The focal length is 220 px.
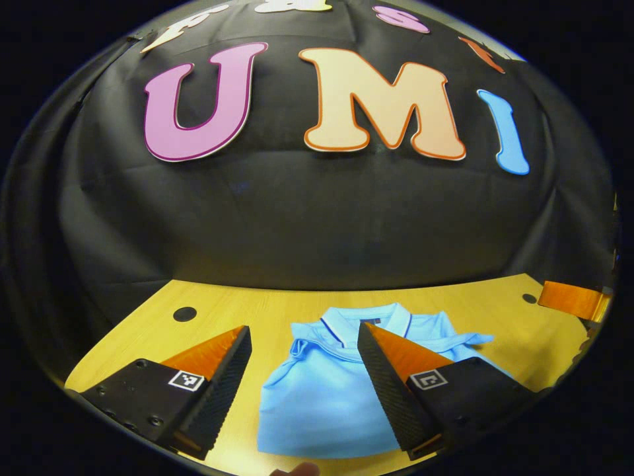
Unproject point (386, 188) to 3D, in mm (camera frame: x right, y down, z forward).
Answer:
(130, -105, 373)

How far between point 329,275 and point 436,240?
0.836 feet

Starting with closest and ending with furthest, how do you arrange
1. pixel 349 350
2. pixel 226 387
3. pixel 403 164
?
pixel 226 387 < pixel 349 350 < pixel 403 164

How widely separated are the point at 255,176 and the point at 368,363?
362 millimetres

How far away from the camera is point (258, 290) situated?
1.505 ft

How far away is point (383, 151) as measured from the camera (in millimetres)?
344

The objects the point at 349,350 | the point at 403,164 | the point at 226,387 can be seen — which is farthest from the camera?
the point at 403,164

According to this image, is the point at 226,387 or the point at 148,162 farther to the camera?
the point at 148,162

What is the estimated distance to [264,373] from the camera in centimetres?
23.7

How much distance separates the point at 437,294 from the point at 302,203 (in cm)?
38.4

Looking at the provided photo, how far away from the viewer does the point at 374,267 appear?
17.40 inches

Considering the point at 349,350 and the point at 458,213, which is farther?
the point at 458,213

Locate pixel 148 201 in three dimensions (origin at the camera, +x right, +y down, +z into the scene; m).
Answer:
(-0.374, -0.095, 0.355)

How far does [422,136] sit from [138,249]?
717mm

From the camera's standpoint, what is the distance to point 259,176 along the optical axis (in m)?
0.361

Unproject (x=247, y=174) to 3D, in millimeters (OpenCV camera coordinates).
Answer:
(-125, -132, 358)

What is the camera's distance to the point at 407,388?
0.063m

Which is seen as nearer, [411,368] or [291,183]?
[411,368]

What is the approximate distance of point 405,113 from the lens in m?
0.311

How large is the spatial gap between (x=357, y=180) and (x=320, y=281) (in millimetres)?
252

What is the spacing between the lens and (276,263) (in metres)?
0.435

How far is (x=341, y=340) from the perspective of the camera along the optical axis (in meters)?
0.311

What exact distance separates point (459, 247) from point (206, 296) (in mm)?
609
